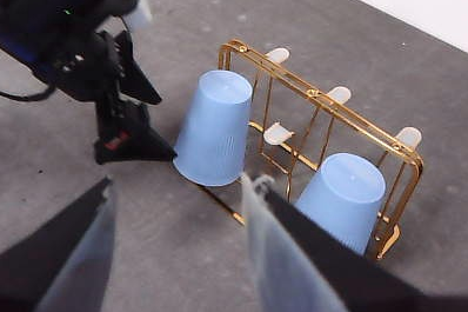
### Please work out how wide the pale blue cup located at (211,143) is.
67 mm.

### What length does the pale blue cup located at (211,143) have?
126 mm.

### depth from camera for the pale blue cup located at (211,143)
541 mm.

